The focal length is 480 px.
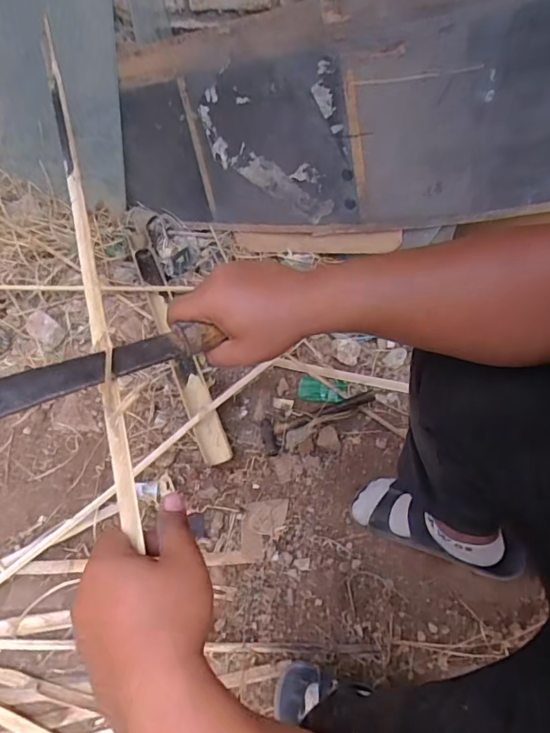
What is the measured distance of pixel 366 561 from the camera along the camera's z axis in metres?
0.780

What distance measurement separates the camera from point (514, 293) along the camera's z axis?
374mm

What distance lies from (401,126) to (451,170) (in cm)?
14.1

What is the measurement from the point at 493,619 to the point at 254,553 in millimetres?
381

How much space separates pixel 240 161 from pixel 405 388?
2.127 feet

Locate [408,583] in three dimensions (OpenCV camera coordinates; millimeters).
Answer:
(209, 336, 751)

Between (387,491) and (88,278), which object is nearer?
(88,278)

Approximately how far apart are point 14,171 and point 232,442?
118.6 cm

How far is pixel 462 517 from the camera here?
2.106 feet

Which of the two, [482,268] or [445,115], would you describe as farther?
[445,115]

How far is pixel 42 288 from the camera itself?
3.994ft

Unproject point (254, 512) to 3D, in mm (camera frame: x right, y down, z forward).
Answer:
(-36, 256, 853)

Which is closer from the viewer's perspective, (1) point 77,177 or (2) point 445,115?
(1) point 77,177

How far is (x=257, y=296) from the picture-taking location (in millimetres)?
395

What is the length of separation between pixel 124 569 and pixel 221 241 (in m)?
1.082

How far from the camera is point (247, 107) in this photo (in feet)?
3.421

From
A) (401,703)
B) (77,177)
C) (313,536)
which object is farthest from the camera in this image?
(313,536)

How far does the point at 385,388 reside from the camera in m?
1.011

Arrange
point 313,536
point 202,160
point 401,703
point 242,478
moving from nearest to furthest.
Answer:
point 401,703 < point 313,536 < point 242,478 < point 202,160

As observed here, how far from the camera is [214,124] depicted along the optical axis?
110.7cm

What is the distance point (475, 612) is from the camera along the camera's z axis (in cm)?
74.9

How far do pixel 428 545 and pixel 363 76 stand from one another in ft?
2.772

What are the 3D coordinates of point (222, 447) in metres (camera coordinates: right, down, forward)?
(-0.099, 0.153, 0.924)
